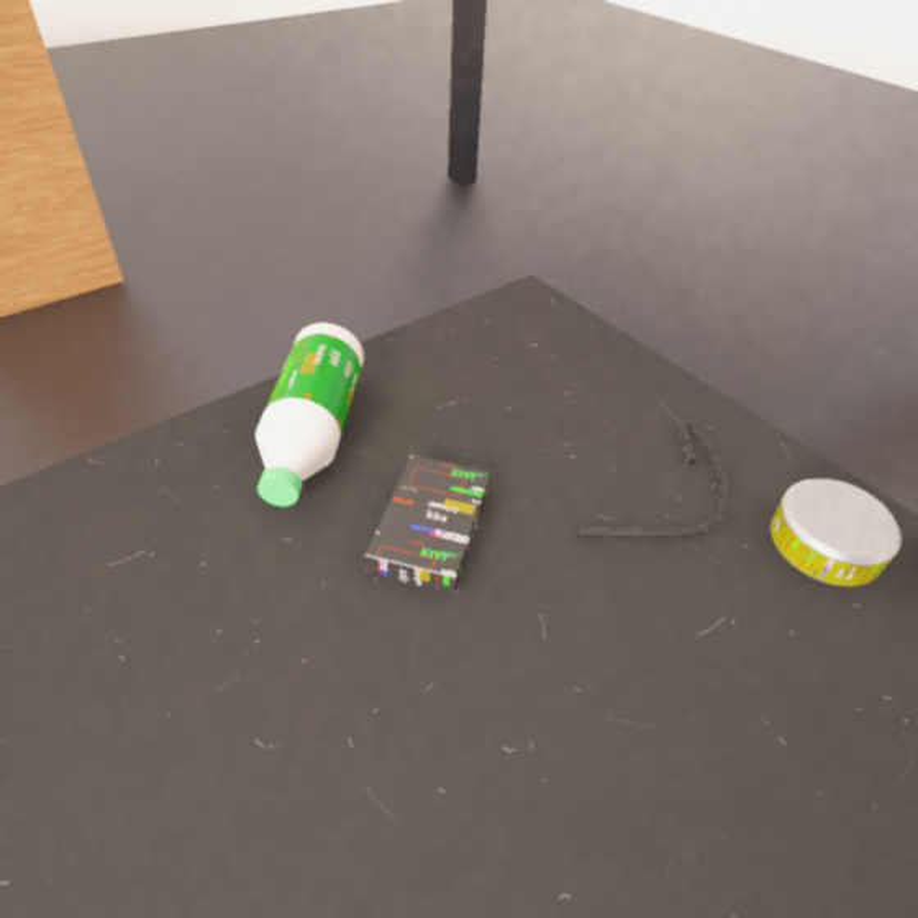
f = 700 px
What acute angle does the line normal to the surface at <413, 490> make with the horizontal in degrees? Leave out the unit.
90

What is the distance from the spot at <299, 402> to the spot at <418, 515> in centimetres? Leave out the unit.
13.2

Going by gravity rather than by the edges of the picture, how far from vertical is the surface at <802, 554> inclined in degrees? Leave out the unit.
0

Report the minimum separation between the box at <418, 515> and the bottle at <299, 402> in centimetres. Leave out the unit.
5.8

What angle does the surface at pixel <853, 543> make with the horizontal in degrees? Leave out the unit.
0

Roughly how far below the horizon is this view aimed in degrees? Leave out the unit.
45

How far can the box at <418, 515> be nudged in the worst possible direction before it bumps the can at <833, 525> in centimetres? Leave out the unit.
22.7

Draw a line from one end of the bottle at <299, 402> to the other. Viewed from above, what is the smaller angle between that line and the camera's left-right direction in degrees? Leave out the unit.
85

